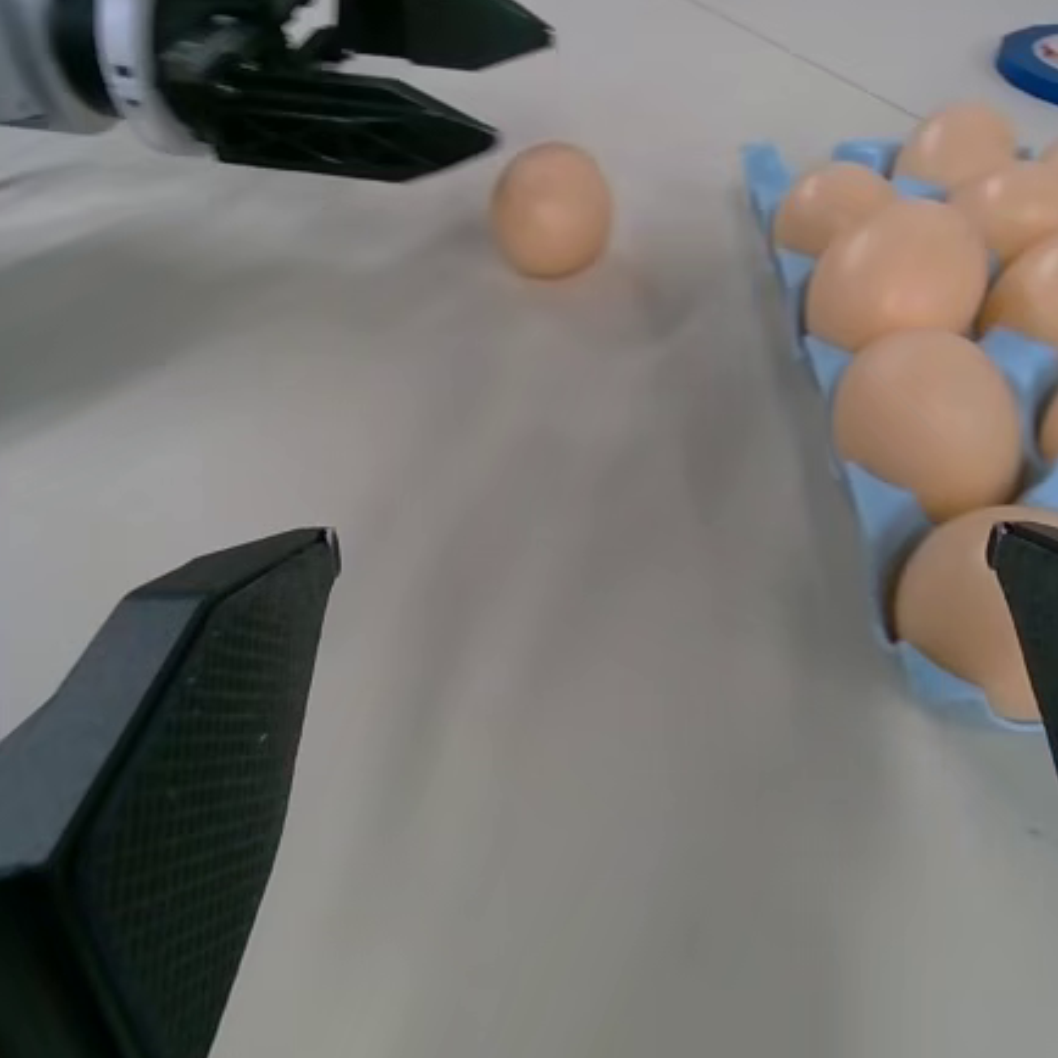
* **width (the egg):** 40 mm.
